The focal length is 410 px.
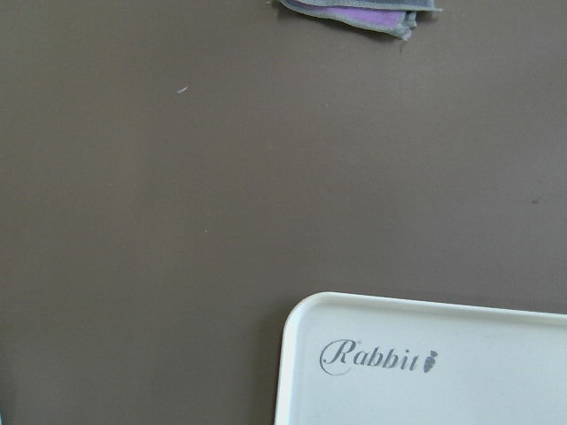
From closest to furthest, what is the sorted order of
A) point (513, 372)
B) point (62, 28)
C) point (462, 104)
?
1. point (513, 372)
2. point (462, 104)
3. point (62, 28)

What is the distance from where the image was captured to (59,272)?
0.34 meters

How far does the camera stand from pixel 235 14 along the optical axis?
0.36 meters

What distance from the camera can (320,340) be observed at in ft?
1.03

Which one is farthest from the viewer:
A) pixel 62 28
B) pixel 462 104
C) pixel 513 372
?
pixel 62 28

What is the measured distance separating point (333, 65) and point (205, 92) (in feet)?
0.36

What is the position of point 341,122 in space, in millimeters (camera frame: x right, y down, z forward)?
(47, -73, 340)

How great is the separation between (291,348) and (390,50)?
0.26 m

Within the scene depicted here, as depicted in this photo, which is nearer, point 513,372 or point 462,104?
point 513,372

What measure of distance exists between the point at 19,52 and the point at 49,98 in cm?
5.6

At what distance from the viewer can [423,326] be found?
1.021 feet

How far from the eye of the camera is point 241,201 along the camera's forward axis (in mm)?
338

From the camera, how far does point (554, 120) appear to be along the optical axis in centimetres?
32.5

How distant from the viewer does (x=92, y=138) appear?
0.35 metres

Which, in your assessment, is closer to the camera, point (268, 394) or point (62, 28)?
point (268, 394)

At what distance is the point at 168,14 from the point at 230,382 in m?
0.32

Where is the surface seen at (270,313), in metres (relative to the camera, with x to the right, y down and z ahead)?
(-0.011, 0.081, 0.324)

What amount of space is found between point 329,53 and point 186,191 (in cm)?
16.8

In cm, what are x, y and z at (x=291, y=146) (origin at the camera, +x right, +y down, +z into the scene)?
(0.5, -5.4, 34.0)

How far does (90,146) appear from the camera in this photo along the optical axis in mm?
354

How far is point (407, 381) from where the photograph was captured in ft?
1.01

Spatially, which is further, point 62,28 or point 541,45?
point 62,28
